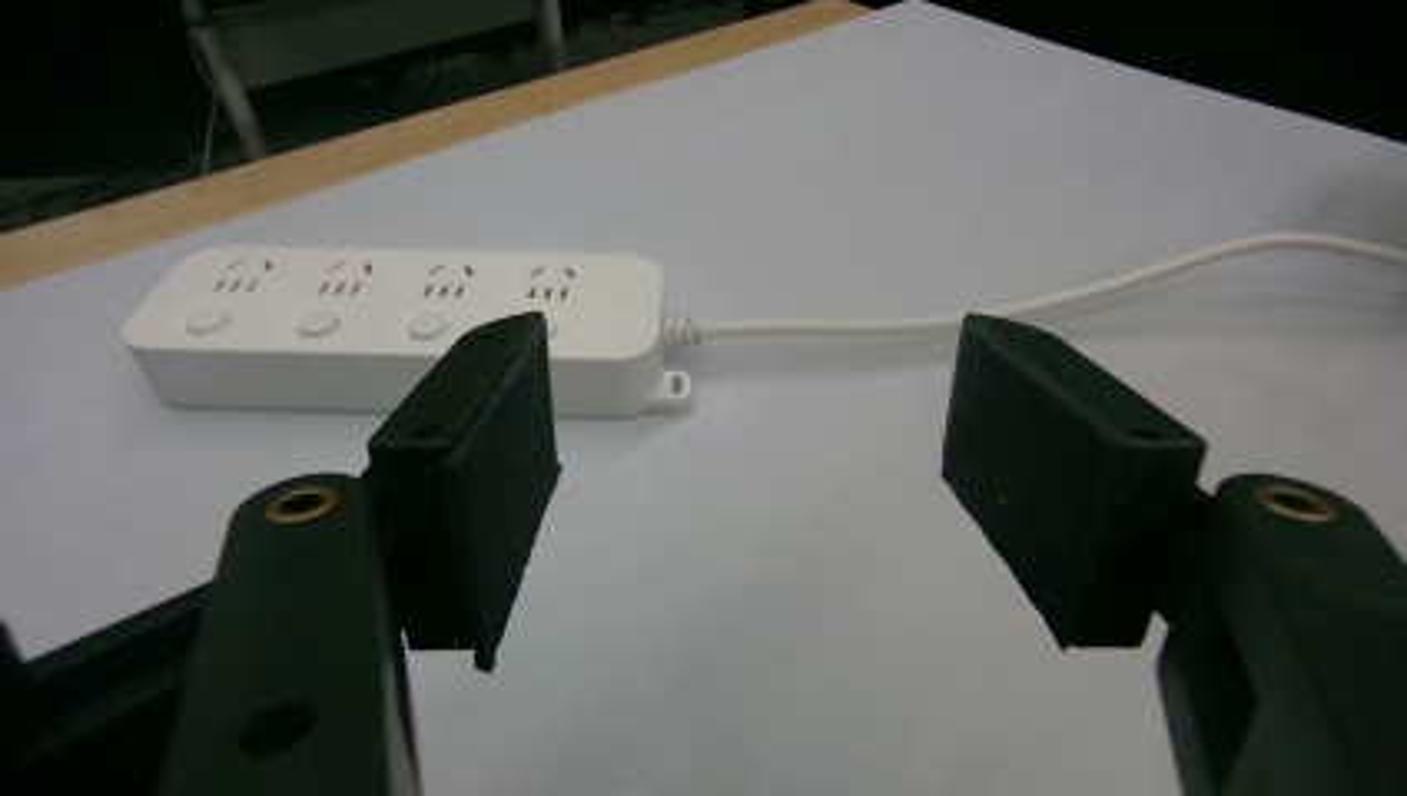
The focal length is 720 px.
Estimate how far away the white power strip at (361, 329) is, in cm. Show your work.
Actual span ~ 20.6 cm
Opposite edges: (124, 324), (668, 337)
Apparent span = sqrt((668 - 124)**2 + (337 - 324)**2) = 544 px
Distance from the camera = focal length * actual span / apparent span = 720 * 20.6 / 544 = 27.3 cm
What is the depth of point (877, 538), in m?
0.244
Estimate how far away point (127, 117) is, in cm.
166.4
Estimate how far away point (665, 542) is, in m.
0.243
